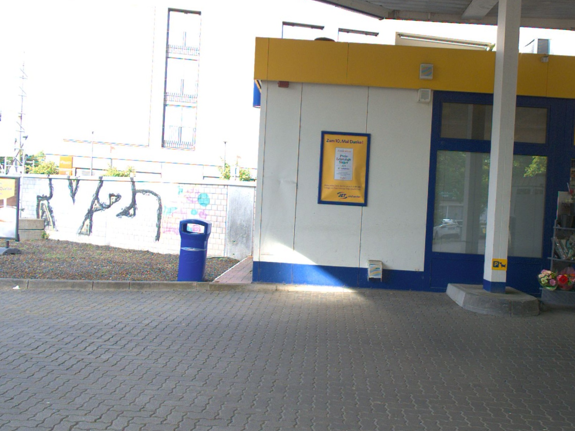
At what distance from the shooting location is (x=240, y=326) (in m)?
6.95

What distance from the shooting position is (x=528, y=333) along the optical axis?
676 centimetres

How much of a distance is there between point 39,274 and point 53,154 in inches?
1204

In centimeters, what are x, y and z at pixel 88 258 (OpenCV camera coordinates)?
(-408, 84, 1290)

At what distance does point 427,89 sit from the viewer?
9.03m

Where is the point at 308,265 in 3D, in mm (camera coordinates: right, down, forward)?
(315, 725, 9307)

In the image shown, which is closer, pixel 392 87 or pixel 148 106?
pixel 392 87

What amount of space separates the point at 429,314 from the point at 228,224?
7368 mm

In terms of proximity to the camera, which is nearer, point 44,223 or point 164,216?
point 164,216

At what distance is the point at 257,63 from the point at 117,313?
3944 millimetres

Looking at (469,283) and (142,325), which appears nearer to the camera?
(142,325)

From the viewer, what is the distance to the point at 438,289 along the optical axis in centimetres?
916

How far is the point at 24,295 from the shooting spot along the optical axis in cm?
894

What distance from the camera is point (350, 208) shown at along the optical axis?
923cm

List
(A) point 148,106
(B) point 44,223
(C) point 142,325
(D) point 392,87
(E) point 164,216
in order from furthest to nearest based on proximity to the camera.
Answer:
(A) point 148,106, (B) point 44,223, (E) point 164,216, (D) point 392,87, (C) point 142,325

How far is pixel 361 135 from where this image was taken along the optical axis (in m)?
9.20

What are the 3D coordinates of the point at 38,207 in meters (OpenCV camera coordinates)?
(-7.55, -0.24, 19.10)

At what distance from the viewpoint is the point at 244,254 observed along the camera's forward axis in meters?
14.2

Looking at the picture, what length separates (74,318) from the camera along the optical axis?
7.44 metres

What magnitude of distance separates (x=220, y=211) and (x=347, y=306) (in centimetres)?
680

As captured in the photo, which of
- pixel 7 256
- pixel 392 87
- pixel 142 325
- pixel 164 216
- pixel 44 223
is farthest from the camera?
pixel 44 223

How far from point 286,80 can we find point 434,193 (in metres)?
2.74

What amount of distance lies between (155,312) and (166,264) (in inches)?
185
